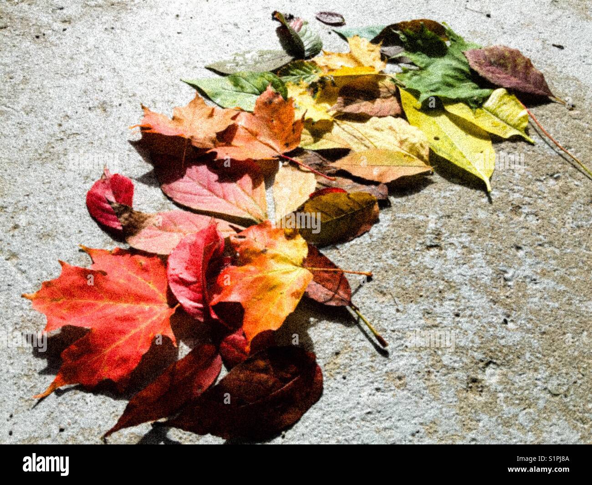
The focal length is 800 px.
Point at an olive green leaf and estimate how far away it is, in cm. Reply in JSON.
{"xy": [453, 138], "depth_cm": 56.3}
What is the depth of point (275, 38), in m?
0.636
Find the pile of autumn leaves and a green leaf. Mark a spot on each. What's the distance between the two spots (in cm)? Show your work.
Pile of autumn leaves: at (238, 226), depth ≈ 50.7 cm
Green leaf: at (238, 88), depth ≈ 58.4 cm
Offset across the image ≈ 10.2 cm
Depth offset = 58.4 − 50.7 = 7.7 cm
Straight-line distance = √(offset across the image² + depth offset²) = √(10.2² + 7.7²) = 12.8 cm
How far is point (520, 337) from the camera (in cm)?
47.6
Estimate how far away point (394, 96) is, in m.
0.588
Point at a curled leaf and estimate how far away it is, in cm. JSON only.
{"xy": [257, 396], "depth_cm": 43.6}
